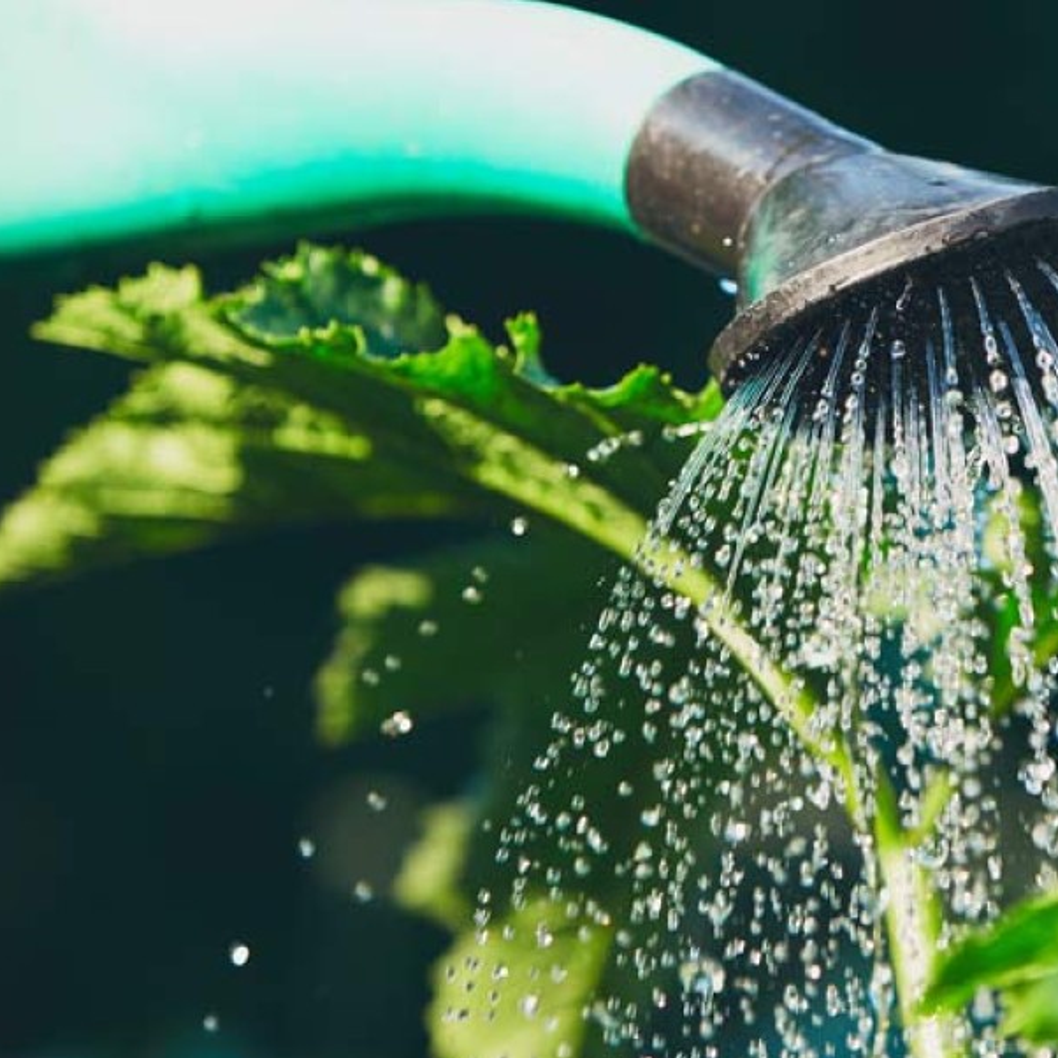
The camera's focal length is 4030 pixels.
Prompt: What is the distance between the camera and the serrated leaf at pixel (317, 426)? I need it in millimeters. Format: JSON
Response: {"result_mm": 820}

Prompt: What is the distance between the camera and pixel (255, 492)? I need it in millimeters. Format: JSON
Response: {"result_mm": 859}

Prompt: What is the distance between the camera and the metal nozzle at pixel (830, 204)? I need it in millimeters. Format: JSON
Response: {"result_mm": 640}

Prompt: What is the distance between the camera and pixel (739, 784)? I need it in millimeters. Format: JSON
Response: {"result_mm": 885}

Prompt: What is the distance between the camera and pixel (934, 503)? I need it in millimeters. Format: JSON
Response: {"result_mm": 692}

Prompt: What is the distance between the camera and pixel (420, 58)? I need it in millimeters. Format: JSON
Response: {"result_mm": 730}

